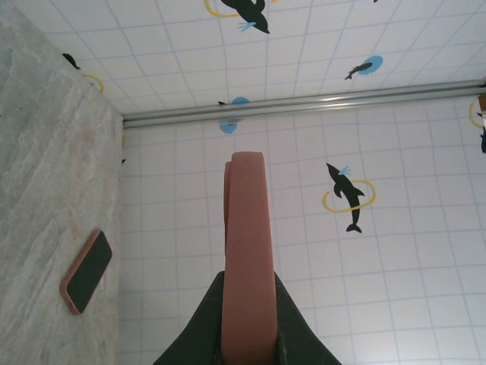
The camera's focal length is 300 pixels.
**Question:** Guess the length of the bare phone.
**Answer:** approximately 146 millimeters

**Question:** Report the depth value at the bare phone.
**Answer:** approximately 503 millimeters

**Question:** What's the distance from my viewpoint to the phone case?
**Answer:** approximately 465 millimeters

